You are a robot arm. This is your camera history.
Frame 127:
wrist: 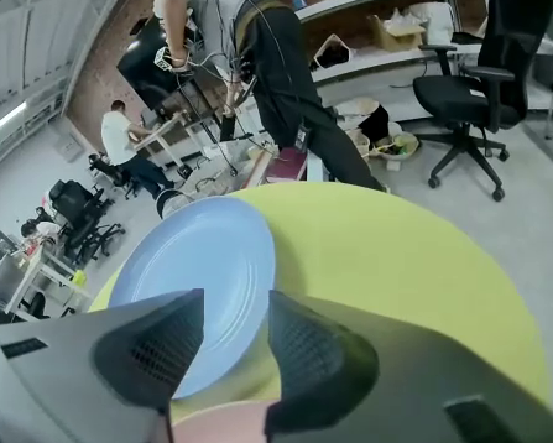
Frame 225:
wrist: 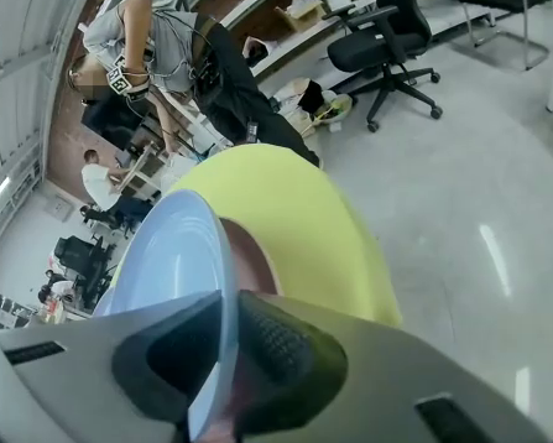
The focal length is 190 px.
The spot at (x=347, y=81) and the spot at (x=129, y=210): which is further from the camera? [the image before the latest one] spot at (x=129, y=210)
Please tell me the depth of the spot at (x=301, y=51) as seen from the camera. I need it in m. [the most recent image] 1.43
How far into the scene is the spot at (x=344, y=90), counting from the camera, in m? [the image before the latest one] 1.53
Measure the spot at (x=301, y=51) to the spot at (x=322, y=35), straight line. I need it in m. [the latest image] 0.26
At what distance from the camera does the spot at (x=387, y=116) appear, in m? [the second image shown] 1.00
